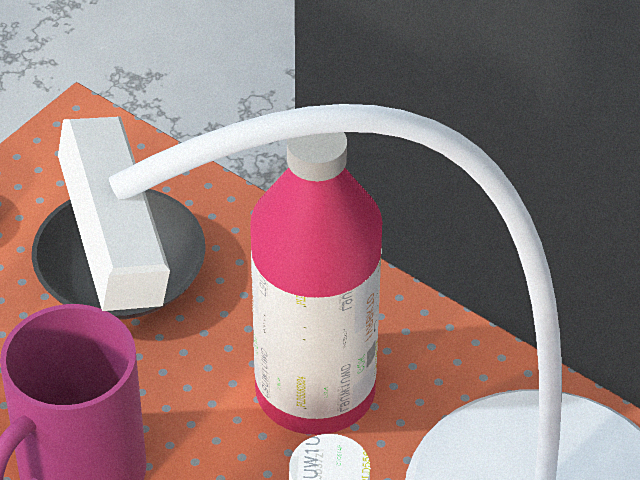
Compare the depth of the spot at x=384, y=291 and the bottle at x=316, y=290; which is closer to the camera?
The bottle at x=316, y=290

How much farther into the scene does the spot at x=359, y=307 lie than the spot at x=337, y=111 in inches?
9.5 inches

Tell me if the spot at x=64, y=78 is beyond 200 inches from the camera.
No

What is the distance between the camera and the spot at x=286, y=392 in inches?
45.3 inches

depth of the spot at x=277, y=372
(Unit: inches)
45.0 inches

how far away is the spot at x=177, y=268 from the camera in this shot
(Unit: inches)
49.0 inches

